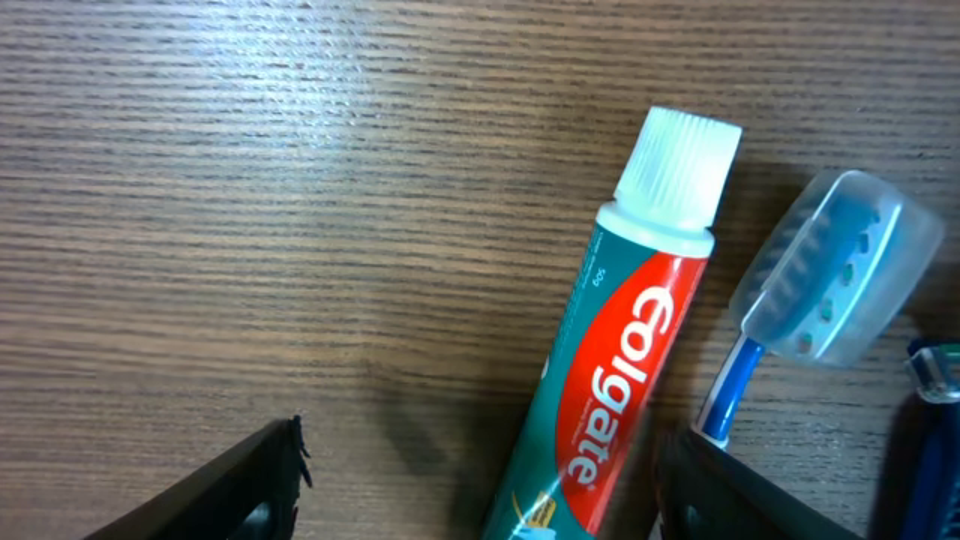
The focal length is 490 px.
Work out whether, in its camera frame, the gripper shifts up or down to point straight at the toothpaste tube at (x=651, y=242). Format: JSON
=> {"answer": "up"}
From this vantage point, how far off is the toothpaste tube in inches? Roughly is fine. Format: JSON
=> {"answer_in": 3}
